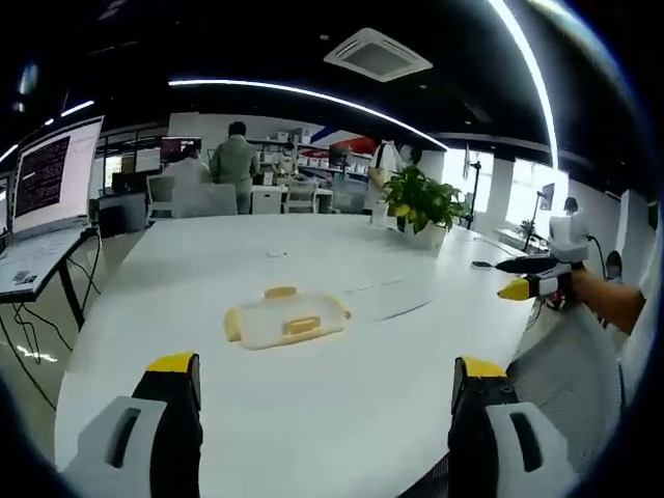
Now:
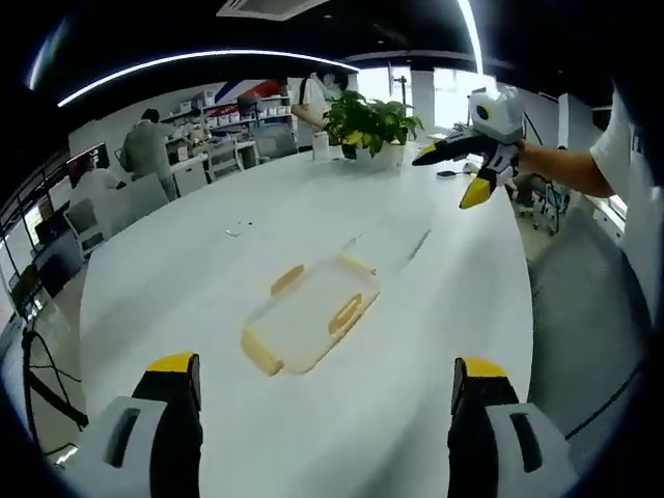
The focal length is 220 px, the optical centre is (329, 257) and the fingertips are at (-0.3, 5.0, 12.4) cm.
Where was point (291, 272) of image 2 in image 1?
[283, 288]
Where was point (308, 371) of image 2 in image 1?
[255, 350]
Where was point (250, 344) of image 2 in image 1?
[229, 317]
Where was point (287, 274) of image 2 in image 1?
[280, 288]
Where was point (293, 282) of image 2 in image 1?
[285, 297]
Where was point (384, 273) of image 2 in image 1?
[358, 319]
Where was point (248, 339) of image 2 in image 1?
[230, 314]
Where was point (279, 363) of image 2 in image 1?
[237, 336]
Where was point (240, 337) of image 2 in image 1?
[226, 312]
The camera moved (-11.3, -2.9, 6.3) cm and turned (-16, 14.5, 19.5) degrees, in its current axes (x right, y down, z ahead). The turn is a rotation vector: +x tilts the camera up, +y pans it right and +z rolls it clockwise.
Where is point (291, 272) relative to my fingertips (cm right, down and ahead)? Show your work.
In image 1: (283, 288)
Lens distortion: small
Corrected for the turn = (283, 288) rotated by (16, -14.5, -19.5) degrees = (226, 252)
Shift in x = 226 - 291 = -65 px
Pixels from centre = 226 - 329 = -103 px
Depth = (focal length × move right - pixels from centre × move ahead) / shift = (220 × (-11.3) - (-103) × 6.3) / (-65) = (-2486 - (-648.9)) / (-65) = -1837.1 / (-65) = 28.3 cm
Right of the camera = (x - centre x) × depth / focal length = (291 - 329) × 28.3 / 220 = -4.9 cm
Down from the camera = (y - centre y) × depth / focal length = (272 - 257) × 28.3 / 220 = 1.9 cm
From the fingertips = (right, down, depth) - fingertips = (-4.9, 1.9, 28.3) - (-0.3, 5.0, 12.4) = (-4.6, -3.1, 15.9) cm
Would the fingertips close on that exact spot? no
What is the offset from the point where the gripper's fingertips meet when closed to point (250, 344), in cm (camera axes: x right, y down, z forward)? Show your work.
In image 1: (229, 317)
Lens distortion: small
Corrected for the turn = (229, 317) rotated by (16, -14.5, -19.5) degrees = (181, 301)
Shift in x = 181 - 250 = -69 px
Pixels from centre = 181 - 329 = -148 px
Depth = (focal length × move right - pixels from centre × move ahead) / shift = (220 × (-11.3) - (-148) × 6.3) / (-69) = (-2486 - (-932.4)) / (-69) = -1553.6 / (-69) = 22.5 cm
Right of the camera ≈ -9.0 cm
Down from the camera ≈ 10.0 cm
From the fingertips = (right, down, depth) - fingertips = (-9.0, 10.0, 22.5) - (-0.3, 5.0, 12.4) = (-8.7, 5.0, 10.1) cm
Would the fingertips close on that exact spot? no
